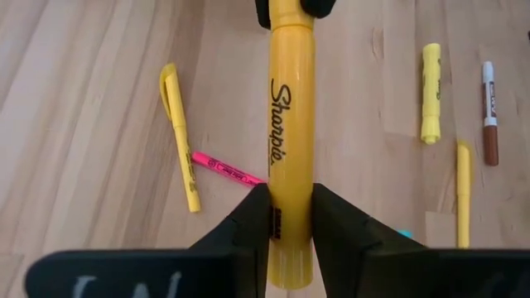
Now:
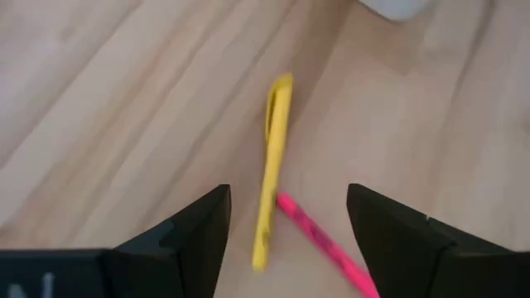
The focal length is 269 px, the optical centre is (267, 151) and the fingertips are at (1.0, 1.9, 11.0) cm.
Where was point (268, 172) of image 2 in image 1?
[179, 143]
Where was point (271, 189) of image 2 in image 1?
[185, 154]
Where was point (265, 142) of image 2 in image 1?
[170, 122]
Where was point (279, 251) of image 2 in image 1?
[204, 190]
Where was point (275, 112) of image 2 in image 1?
[169, 97]
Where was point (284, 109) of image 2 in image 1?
[176, 92]
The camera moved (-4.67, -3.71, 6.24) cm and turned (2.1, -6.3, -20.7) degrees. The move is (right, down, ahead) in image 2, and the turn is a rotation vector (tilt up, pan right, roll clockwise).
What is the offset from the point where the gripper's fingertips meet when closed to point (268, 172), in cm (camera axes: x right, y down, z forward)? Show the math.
Match in image 1: (179, 143)
Lens distortion: small
Corrected for the turn = (179, 143) rotated by (-2.1, 6.3, 20.7) degrees = (217, 128)
Shift in x = 217 - 268 = -51 px
Pixels from centre = 217 - 267 = -50 px
Depth = (focal length * move right - pixels from centre * move ahead) / shift = (269 * (-4.67) - (-50) * 6.24) / (-51) = (-1256.23 - (-312)) / (-51) = -944.23 / (-51) = 18.5 cm
Right of the camera = (x - centre x) * depth / focal length = (268 - 267) * 18.5 / 269 = 0.1 cm
Down from the camera = (y - centre y) * depth / focal length = (172 - 151) * 18.5 / 269 = 1.4 cm
Offset = (right, down, depth) - fingertips = (0.1, 1.4, 18.5) - (1.0, 1.9, 11.0) = (-0.9, -0.5, 7.5) cm
Would closing now pinch that exact spot? no
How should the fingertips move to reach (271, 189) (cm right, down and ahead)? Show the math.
Match in image 1: (185, 154)
Lens distortion: small
Corrected for the turn = (185, 154) rotated by (-2.1, 6.3, 20.7) degrees = (218, 140)
Shift in x = 218 - 271 = -53 px
Pixels from centre = 218 - 267 = -49 px
Depth = (focal length * move right - pixels from centre * move ahead) / shift = (269 * (-4.67) - (-49) * 6.24) / (-53) = (-1256.23 - (-305.76)) / (-53) = -950.47 / (-53) = 17.9 cm
Right of the camera = (x - centre x) * depth / focal length = (271 - 267) * 17.9 / 269 = 0.3 cm
Down from the camera = (y - centre y) * depth / focal length = (189 - 151) * 17.9 / 269 = 2.5 cm
Offset = (right, down, depth) - fingertips = (0.3, 2.5, 17.9) - (1.0, 1.9, 11.0) = (-0.7, 0.6, 6.9) cm
Would closing now pinch that exact spot? no
